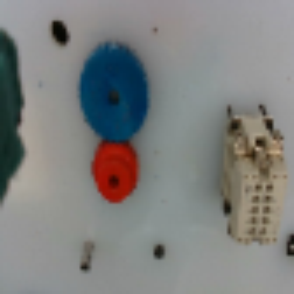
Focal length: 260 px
(1) Give an estimate of the overall length of the blue gear seen at <113, 85>.
Solution: Estimated 10.4 cm.
(2) 9.5 cm of clearance, enough for the blue gear seen at <113, 85>? Write 1 for yes and 0 for no.
Solution: 1
(3) In this picture, how far from the camera is the blue gear seen at <113, 85>?
Solution: Approximately 27.5 cm.
